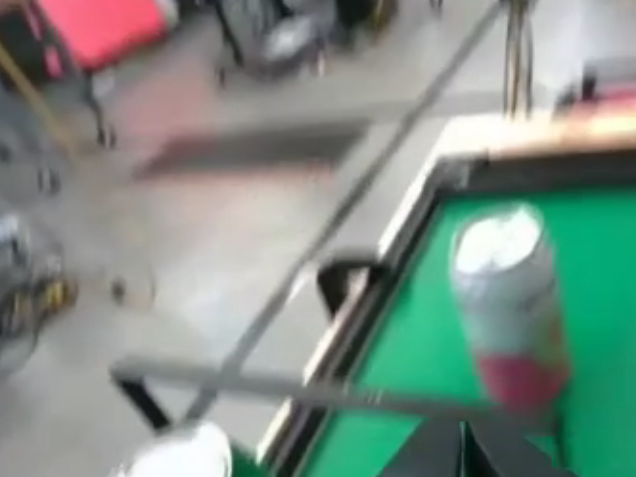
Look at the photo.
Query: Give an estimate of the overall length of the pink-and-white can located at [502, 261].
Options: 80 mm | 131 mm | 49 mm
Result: 131 mm
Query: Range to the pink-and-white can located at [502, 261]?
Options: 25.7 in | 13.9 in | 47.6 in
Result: 13.9 in
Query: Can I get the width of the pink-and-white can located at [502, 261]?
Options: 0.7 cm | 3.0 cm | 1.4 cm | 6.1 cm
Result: 6.1 cm
